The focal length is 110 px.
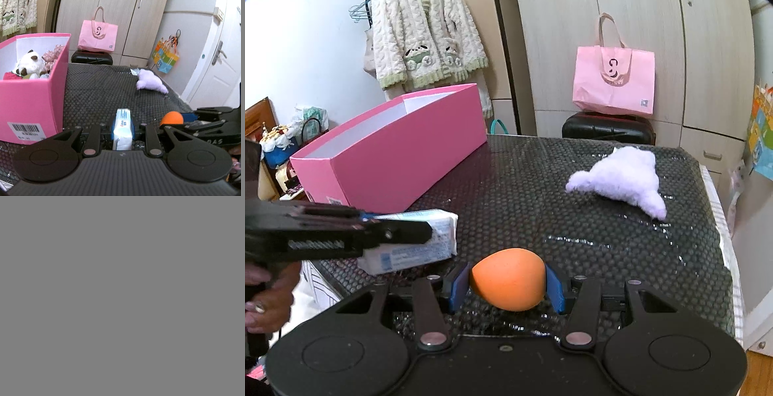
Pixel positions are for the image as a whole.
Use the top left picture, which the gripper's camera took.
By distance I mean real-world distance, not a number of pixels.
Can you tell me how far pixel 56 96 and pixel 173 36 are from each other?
40.03 inches

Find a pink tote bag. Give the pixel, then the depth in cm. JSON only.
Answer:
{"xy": [98, 37], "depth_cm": 84.0}

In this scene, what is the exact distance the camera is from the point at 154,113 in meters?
0.26

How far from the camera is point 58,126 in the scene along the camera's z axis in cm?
12.1

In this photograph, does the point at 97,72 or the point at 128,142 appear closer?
the point at 128,142

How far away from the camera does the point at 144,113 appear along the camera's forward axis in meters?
0.25

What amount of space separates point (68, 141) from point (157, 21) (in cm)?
130.5

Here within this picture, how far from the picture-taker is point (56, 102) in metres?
0.11

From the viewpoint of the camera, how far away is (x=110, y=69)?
0.40 metres

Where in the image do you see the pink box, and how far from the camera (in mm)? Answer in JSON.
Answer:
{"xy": [30, 96], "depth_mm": 73}

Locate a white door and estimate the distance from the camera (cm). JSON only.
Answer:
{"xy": [215, 60], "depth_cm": 63.3}

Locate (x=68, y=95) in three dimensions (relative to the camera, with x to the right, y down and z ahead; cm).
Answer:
(-11.7, 0.6, 22.9)

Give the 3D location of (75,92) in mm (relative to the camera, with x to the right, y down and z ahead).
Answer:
(-107, -2, 244)

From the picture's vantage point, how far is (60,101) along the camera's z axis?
0.509 ft

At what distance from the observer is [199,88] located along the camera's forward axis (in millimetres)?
781

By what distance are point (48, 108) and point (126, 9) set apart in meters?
1.11

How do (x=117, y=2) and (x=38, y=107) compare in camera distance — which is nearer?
(x=38, y=107)

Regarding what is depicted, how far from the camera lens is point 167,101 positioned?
312 millimetres

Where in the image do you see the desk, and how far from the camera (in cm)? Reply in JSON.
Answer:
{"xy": [98, 93], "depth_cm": 26.4}

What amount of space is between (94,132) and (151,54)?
1288 millimetres

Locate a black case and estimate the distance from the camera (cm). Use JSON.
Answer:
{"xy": [92, 58], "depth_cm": 85.0}

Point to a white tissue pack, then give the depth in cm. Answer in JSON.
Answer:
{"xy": [122, 129], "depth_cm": 10.3}

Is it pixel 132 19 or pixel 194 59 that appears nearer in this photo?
pixel 194 59
